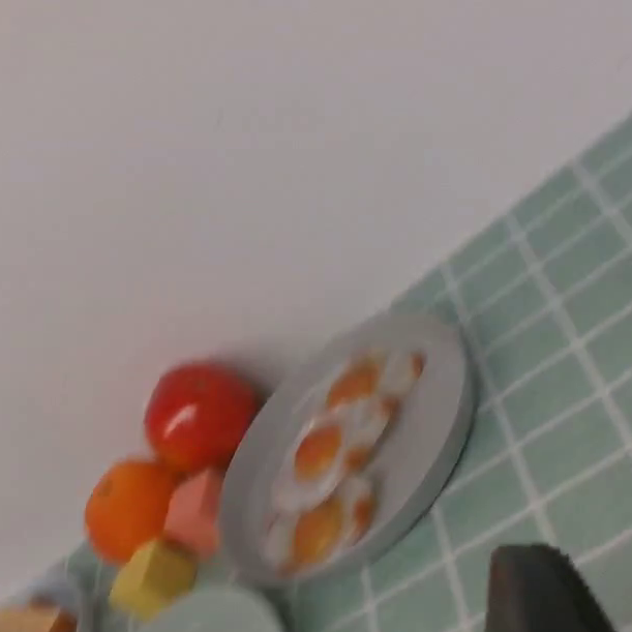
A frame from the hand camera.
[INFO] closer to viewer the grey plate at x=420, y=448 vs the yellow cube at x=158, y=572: the grey plate
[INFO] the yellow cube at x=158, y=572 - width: 4.9 cm
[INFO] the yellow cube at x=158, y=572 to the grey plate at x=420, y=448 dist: 19.2 cm
